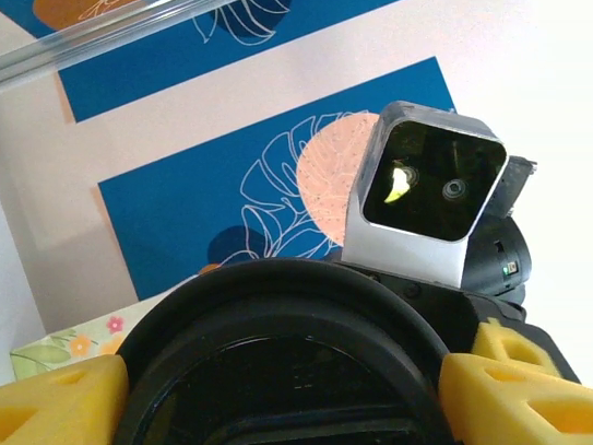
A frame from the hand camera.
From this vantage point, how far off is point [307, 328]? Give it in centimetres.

8.2 centimetres

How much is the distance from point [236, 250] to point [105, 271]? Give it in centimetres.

22.4 centimetres

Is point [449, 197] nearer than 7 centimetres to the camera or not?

no

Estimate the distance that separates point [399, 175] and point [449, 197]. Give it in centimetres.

2.0 centimetres

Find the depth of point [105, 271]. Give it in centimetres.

71.0 centimetres

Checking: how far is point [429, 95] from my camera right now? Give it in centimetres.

72.8 centimetres

